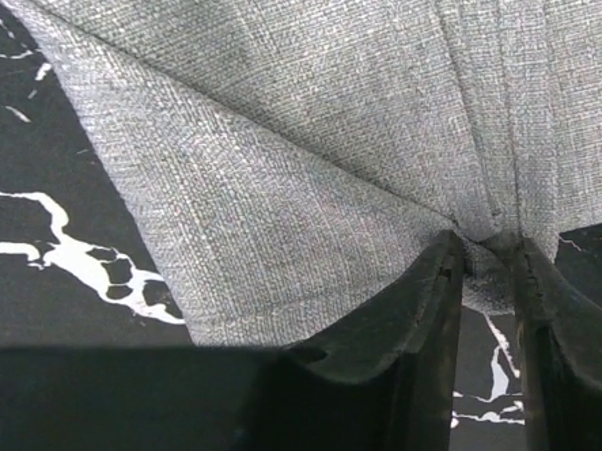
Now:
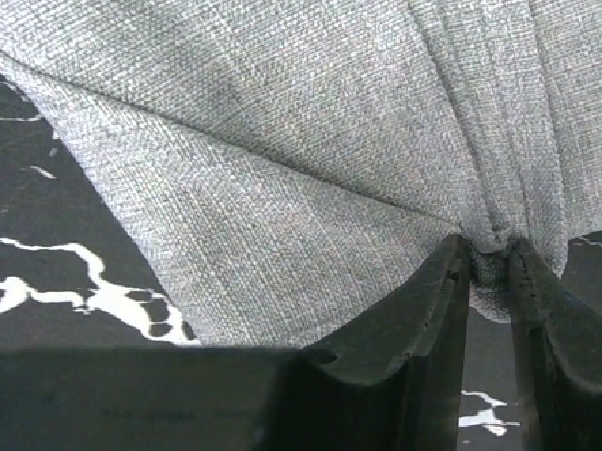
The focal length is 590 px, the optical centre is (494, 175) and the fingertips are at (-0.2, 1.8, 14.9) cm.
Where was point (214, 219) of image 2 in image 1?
[211, 184]
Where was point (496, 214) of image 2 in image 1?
[493, 202]
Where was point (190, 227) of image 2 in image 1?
[187, 189]
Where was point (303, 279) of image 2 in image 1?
[293, 252]
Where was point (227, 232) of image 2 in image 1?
[224, 198]
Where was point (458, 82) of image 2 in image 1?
[466, 69]
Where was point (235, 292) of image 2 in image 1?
[224, 258]
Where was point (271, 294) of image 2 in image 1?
[259, 263]
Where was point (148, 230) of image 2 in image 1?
[141, 187]
